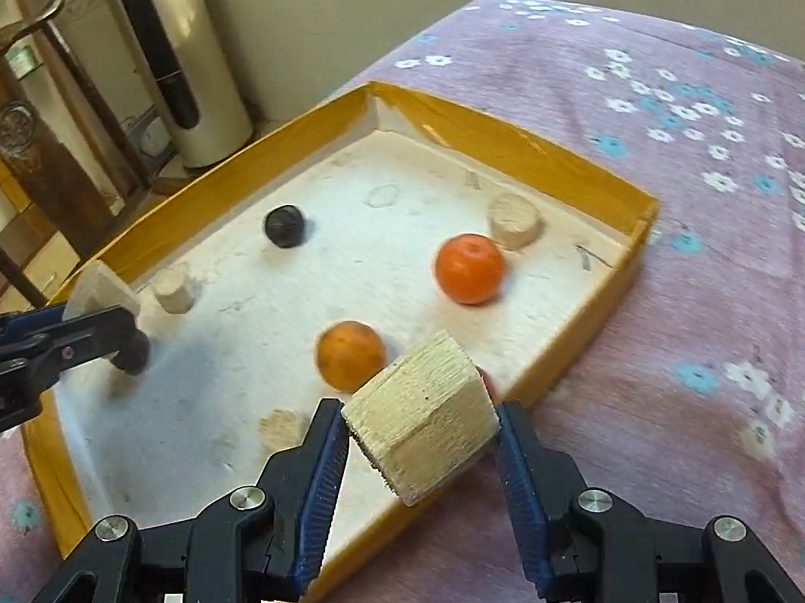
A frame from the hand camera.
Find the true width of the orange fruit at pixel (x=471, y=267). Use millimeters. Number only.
33
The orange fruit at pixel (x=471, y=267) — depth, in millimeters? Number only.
217
